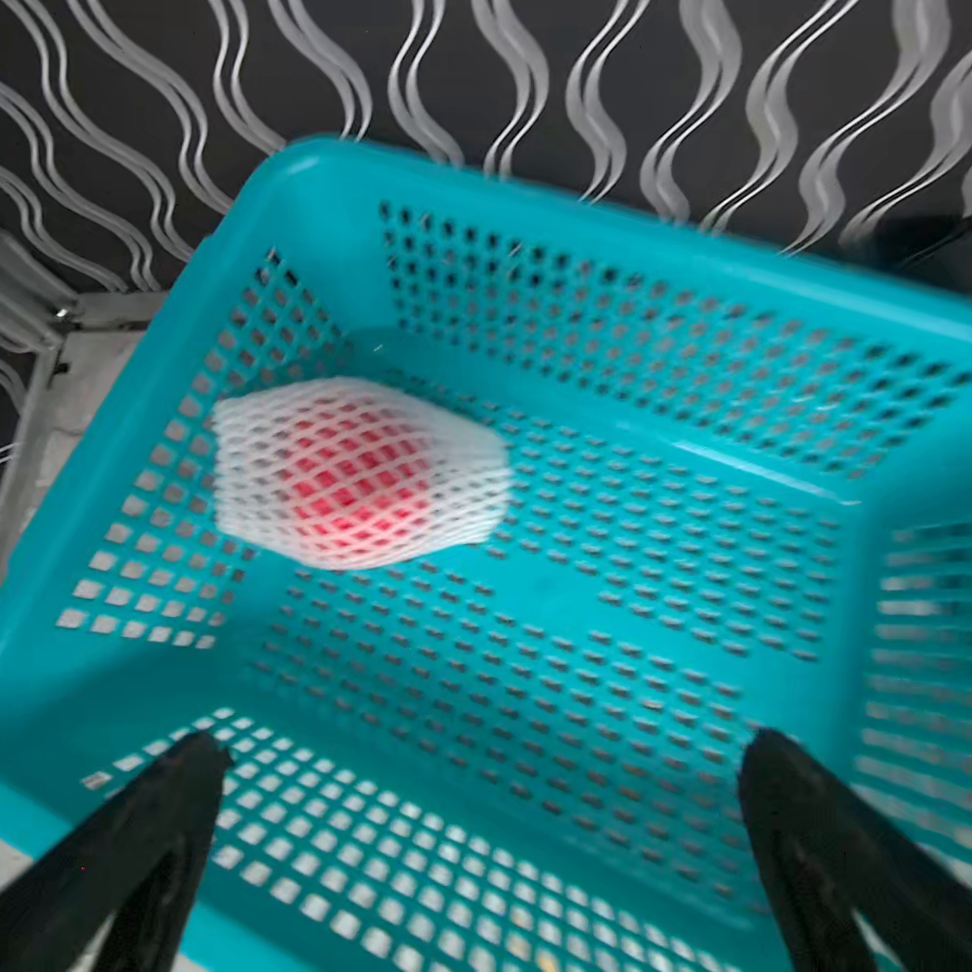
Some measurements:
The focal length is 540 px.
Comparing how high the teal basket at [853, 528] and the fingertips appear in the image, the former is higher.
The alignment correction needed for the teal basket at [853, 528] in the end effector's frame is 18.4 cm to the right and 6.4 cm down.
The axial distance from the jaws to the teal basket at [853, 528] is 16.8 cm.
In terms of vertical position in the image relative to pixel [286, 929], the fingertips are further up.
